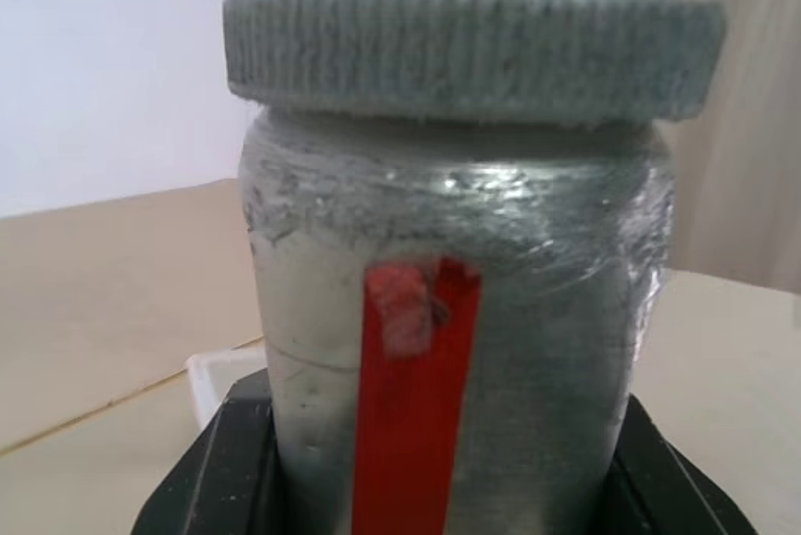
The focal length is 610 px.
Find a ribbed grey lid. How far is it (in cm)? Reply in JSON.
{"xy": [622, 67], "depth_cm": 5.4}
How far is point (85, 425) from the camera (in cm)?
29.8
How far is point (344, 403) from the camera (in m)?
0.06
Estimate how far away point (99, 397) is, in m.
0.32
